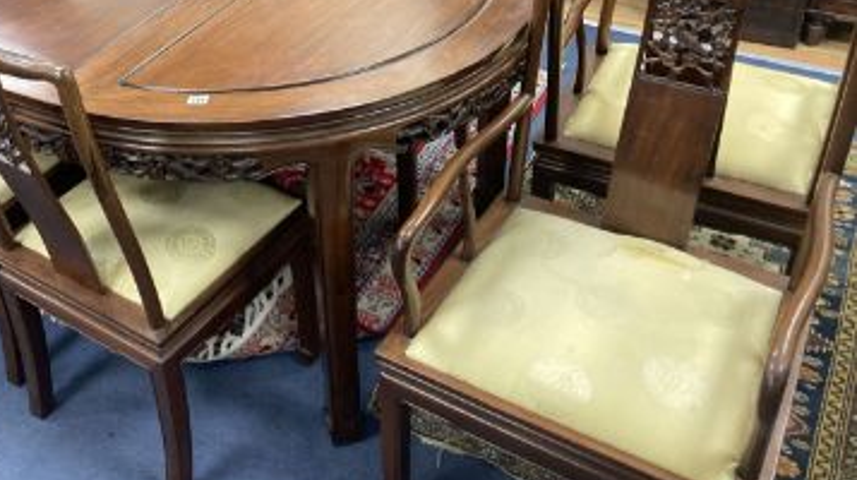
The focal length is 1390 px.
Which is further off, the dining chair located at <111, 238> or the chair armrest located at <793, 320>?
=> The dining chair.
